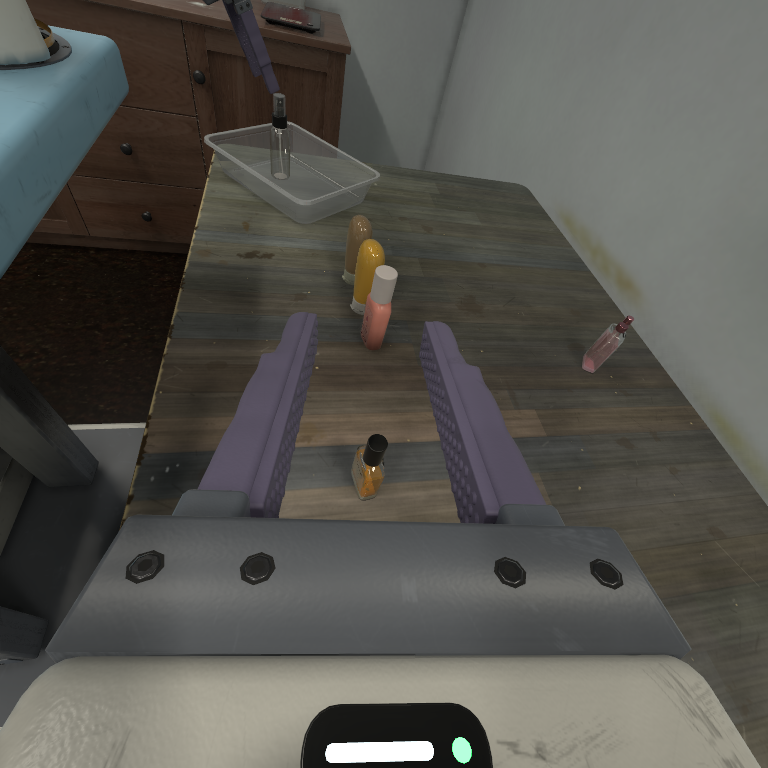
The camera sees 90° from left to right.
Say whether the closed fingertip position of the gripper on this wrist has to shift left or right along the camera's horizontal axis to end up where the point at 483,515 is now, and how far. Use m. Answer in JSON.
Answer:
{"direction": "right", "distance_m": 0.027}

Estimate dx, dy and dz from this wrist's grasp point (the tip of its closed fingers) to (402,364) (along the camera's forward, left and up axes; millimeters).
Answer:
(332, -30, 4)

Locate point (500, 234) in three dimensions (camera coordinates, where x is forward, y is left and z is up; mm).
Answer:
(765, -232, 297)

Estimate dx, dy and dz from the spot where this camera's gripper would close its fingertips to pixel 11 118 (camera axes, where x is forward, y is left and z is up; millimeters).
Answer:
(89, 241, 155)

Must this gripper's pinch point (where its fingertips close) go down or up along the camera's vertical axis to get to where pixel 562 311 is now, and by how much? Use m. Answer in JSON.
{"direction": "up", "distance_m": 0.100}

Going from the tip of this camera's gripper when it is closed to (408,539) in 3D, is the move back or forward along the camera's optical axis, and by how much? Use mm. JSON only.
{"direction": "back", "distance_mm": 106}

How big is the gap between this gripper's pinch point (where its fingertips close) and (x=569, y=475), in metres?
0.375

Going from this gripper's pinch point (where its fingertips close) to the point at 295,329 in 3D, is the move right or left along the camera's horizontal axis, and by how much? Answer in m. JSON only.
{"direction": "left", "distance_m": 0.027}

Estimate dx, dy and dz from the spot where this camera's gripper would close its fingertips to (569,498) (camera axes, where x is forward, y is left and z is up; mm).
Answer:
(257, -210, -147)

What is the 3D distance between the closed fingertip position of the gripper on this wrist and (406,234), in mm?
588

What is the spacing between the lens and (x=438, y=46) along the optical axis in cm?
152.6

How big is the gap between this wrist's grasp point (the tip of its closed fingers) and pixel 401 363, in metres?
0.334

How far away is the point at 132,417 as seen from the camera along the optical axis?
1150mm

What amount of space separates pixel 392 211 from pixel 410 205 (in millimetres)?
53

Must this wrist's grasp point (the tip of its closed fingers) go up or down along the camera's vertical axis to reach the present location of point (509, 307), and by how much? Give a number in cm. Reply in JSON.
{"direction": "up", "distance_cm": 10.2}

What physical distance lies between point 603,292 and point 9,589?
1.188m

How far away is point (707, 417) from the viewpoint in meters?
0.576

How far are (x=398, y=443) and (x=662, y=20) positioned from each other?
0.862 meters

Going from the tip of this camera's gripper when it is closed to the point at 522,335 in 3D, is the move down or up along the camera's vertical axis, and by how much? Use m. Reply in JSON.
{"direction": "up", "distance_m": 0.052}

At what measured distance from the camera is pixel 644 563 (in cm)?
39.4
